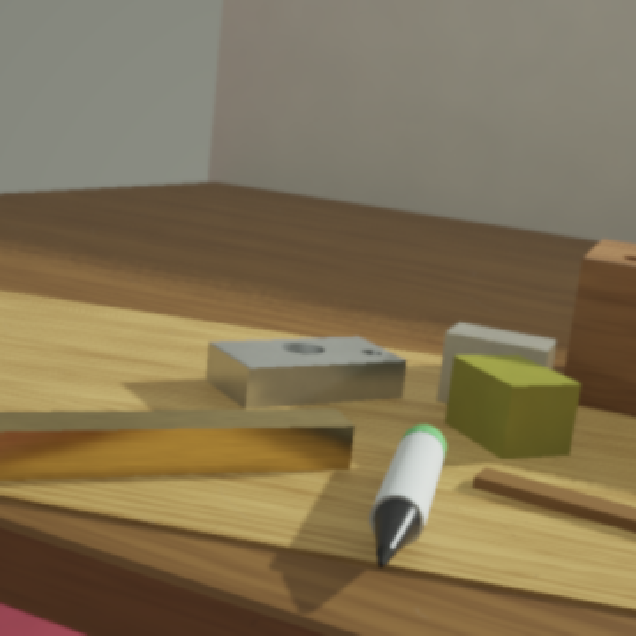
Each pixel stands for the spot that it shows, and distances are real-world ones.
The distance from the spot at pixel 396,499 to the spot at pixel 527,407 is 11.0 cm.
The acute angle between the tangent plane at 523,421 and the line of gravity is 0°.
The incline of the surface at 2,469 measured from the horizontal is 90°.
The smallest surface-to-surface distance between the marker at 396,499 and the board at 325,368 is 7.3 cm.
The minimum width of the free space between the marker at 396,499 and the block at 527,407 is 3.2 cm.
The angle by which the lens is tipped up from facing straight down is 78°.
